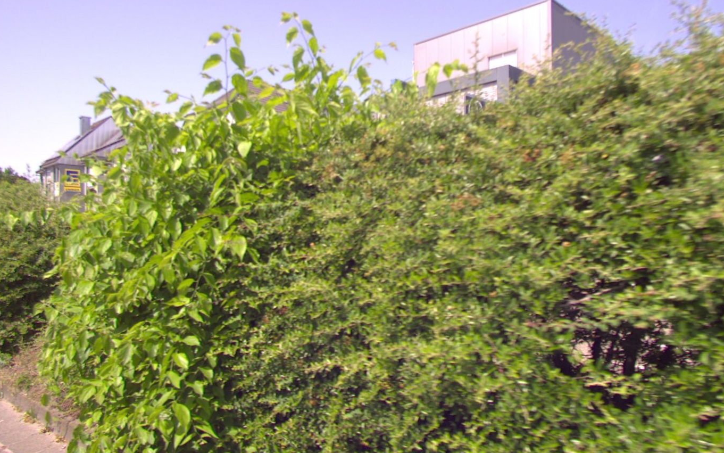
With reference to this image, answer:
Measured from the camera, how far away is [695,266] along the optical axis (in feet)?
4.21

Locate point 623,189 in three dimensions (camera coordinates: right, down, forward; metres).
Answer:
(0.70, -0.10, 1.41)

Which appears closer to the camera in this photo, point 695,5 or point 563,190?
point 563,190

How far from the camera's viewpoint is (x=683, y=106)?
1388 millimetres

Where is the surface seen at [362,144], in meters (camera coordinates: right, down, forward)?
(0.03, -3.85, 25.74)

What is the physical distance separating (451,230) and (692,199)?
2.34 ft

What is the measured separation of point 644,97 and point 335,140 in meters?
25.9

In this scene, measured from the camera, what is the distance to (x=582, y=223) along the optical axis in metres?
1.41

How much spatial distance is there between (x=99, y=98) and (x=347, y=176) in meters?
1.13

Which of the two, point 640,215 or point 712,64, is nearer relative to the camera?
point 640,215

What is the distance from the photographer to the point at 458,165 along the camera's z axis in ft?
7.51

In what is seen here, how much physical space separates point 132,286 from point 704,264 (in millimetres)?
13654

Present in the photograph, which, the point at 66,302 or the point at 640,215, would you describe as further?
the point at 66,302

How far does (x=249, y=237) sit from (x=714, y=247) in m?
1.86

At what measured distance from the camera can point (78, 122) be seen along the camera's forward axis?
58132 millimetres

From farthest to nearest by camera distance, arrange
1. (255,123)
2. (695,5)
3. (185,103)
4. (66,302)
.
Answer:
1. (255,123)
2. (66,302)
3. (185,103)
4. (695,5)

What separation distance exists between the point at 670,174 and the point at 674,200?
0.07 metres

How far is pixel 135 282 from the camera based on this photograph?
1426 centimetres

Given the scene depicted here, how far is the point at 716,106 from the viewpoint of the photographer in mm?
1329

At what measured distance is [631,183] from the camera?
1.41m

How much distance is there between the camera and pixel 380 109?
3.22 metres

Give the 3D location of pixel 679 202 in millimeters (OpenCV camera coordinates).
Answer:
(801, -60, 1317)

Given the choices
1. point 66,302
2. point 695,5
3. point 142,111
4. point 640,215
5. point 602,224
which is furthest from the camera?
point 66,302
